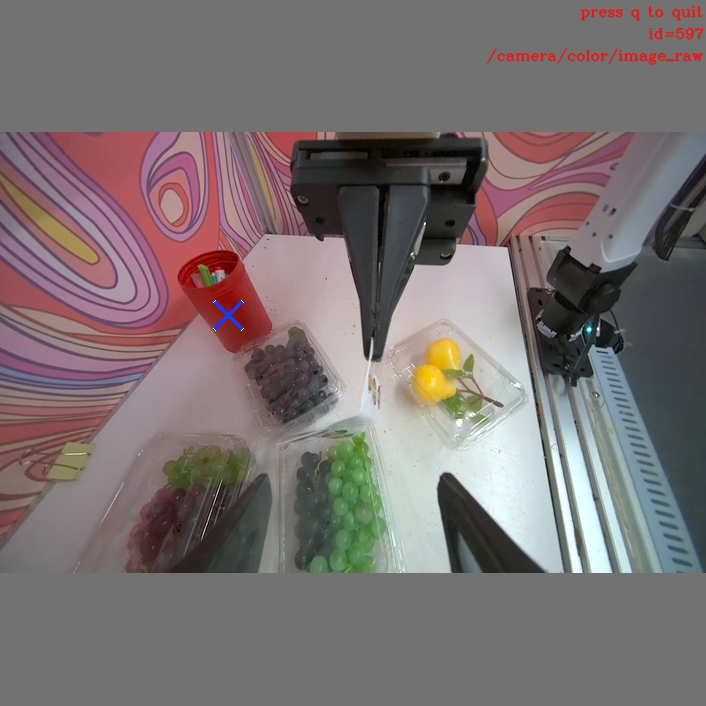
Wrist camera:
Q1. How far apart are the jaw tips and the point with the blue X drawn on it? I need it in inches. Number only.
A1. 17

